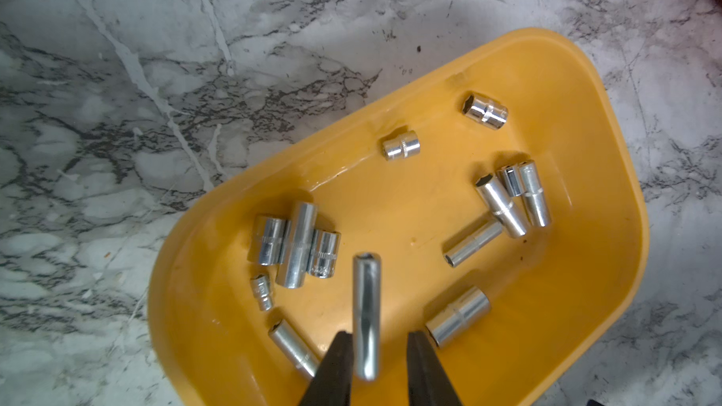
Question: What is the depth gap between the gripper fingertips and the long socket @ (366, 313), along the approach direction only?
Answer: 12 mm

